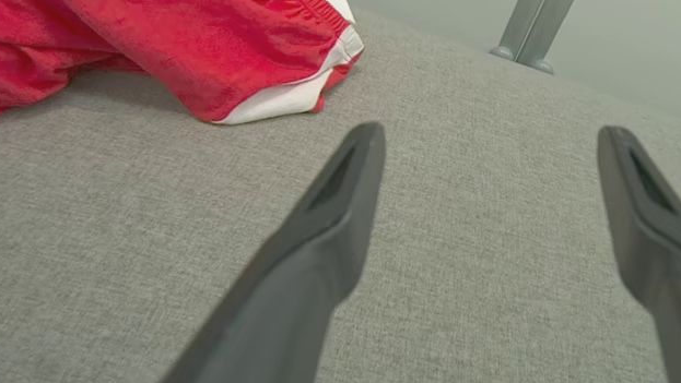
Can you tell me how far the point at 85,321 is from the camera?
22.1 centimetres

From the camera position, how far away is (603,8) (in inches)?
25.85

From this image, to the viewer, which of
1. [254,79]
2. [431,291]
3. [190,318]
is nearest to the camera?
[190,318]

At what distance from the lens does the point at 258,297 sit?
0.242 feet

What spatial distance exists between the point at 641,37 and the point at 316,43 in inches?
22.64

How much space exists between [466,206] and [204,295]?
5.22 inches

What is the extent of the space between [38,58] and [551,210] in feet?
0.874

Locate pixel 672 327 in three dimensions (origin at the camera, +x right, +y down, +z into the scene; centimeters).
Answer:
(4.5, 1.9, 6.7)

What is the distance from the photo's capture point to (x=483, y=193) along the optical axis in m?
0.295

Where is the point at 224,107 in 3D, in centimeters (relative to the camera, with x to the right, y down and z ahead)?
(-5.8, -4.4, 29.0)

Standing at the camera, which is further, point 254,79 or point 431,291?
point 254,79

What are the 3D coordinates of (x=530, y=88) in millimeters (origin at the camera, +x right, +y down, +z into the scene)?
(149, -81, 401)

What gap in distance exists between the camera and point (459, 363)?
8.91 inches

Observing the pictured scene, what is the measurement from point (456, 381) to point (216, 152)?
0.157 m

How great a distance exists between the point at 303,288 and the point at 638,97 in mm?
805

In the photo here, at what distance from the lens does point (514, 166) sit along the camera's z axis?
31.8 cm

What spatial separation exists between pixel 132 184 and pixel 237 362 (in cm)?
21.2

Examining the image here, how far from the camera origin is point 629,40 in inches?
26.65

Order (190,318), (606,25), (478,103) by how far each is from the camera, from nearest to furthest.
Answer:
(190,318), (478,103), (606,25)

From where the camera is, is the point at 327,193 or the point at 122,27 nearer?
the point at 327,193

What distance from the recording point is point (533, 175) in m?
0.315

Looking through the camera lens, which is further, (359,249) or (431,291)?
(431,291)

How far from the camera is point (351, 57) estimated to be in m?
0.343
